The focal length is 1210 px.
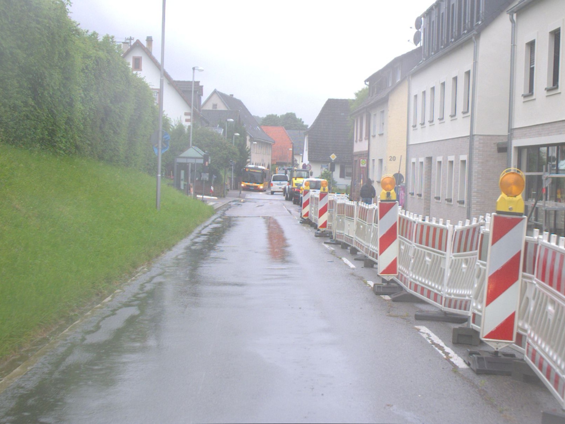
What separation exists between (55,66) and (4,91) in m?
4.71

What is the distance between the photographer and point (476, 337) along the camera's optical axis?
979 cm

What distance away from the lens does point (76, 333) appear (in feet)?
40.9

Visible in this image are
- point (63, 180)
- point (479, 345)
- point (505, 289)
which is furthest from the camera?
point (63, 180)

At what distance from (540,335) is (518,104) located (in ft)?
91.9

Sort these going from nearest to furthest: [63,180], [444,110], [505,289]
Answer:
[505,289] < [63,180] < [444,110]

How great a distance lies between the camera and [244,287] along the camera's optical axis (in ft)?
55.9

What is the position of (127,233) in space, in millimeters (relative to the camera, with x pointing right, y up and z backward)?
(-2908, -390, -22759)

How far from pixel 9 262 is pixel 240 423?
695 cm

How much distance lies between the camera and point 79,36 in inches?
1326

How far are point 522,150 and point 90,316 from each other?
65.8 feet

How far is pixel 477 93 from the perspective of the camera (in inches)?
1548

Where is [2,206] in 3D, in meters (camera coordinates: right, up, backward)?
(-3.91, 0.08, -16.91)

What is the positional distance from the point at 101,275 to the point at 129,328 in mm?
3391

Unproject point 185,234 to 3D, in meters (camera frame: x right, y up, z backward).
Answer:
(-2.52, -0.59, -31.57)

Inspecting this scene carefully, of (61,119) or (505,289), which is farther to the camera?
(61,119)

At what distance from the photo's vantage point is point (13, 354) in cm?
993

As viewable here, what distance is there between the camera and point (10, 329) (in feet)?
33.6

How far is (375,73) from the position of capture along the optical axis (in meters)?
16.8

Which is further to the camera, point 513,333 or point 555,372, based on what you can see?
point 513,333

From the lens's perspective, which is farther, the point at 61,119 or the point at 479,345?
the point at 61,119

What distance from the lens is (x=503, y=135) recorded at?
36871mm

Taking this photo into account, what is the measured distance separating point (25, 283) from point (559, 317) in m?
5.70
